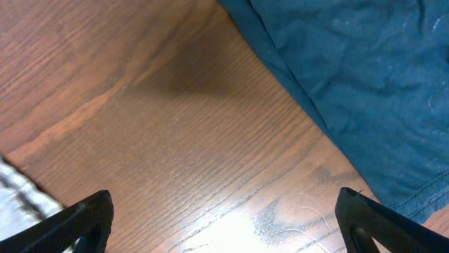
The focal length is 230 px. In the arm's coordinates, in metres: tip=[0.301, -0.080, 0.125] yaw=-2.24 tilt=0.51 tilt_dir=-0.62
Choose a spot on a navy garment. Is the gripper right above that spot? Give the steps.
Navy garment: pixel (354, 53)
Where the gripper would land: (226, 170)
Offset right in the image ≈ 0.129 m
Offset up in the image ≈ 0.119 m
Image right, in the arm's axes = (cos(yaw), sin(yaw)) = (cos(-2.24), sin(-2.24)) = (-0.620, -0.784)
Image up, in the arm's axes = (-sin(yaw), cos(yaw)) = (0.784, -0.620)
Move = offset right · image right + offset up · image up = 0.129 · (-0.620, -0.784) + 0.119 · (0.784, -0.620) = (0.013, -0.175) m
New position = tip + move = (0.301, -0.080) + (0.013, -0.175) = (0.314, -0.255) m
Length of the move = √(0.013² + (-0.175)²) = 0.175 m
Lined up (within 0.02 m)? 0.175 ≥ 0.02, so no
